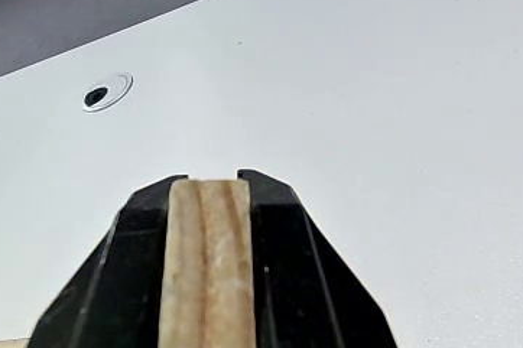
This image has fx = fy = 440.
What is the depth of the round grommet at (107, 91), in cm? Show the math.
Actual size ~ 5.7 cm
Edges: (82, 104), (131, 80)
Size in pixels = sqrt((131 - 82)**2 + (104 - 80)**2) = 55 px
Distance from the camera = focal length * actual size / size in pixels = 440 * 5.7 / 55 = 45.6 cm
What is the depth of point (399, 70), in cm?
29.7
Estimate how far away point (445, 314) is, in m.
0.186
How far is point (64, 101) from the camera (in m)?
0.467
